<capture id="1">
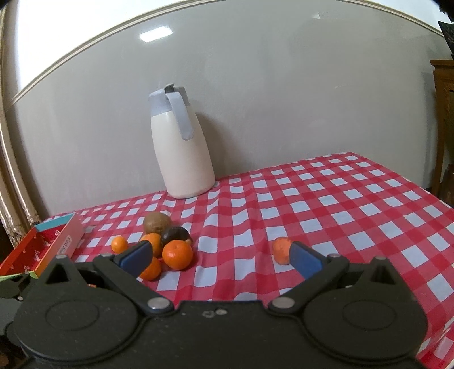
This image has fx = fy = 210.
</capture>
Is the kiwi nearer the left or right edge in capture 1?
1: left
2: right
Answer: 1
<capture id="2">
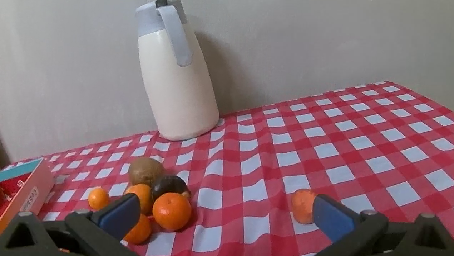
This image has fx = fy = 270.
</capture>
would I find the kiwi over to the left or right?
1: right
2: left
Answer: 2
